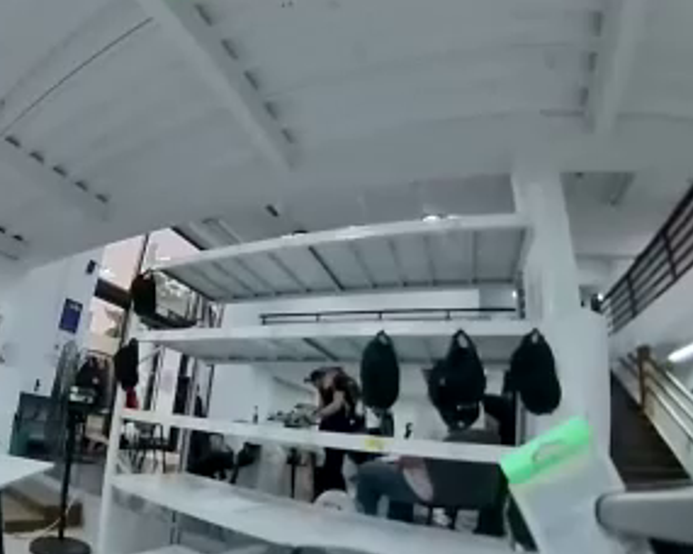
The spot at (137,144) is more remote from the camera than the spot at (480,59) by 0.55 m.
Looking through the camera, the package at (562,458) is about 0.22 m away.
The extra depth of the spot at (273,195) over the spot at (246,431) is 1.34 m.
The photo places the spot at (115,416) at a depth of 1.56 m.
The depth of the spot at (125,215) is 3.08 m.
